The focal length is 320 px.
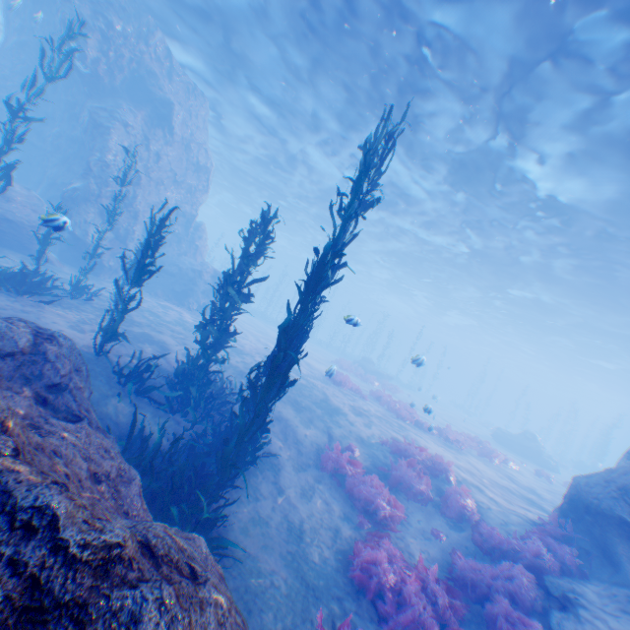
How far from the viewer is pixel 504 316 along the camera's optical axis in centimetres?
3672

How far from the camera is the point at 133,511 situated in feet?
13.3

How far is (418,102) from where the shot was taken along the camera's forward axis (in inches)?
508

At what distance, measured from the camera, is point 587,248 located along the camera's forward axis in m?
17.1

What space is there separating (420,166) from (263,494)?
16.9 meters

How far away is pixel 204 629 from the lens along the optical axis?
2.40 meters

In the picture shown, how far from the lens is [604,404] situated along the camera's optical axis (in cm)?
6400

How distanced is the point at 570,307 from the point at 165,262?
3100 centimetres

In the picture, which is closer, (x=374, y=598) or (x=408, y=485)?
(x=374, y=598)

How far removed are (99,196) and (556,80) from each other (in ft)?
60.8

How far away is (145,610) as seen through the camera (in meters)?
2.12

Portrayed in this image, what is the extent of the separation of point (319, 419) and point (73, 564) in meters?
10.3

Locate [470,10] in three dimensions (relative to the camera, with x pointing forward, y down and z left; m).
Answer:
(8.95, -8.66, -4.41)

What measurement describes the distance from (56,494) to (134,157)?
11.4m

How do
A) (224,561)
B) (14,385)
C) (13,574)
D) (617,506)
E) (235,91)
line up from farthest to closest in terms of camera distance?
(235,91) > (617,506) > (224,561) > (14,385) > (13,574)

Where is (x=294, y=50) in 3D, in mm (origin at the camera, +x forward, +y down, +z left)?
(13227, -11098, 847)

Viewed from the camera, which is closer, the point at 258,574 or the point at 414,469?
the point at 258,574

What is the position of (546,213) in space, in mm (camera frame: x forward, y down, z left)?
(15820, -5117, -11643)

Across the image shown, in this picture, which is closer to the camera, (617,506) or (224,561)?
(224,561)

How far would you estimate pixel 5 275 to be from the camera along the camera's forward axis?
29.8ft

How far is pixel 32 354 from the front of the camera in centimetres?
464

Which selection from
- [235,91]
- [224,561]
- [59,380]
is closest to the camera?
[59,380]

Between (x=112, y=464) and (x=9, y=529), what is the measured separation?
2.61 meters
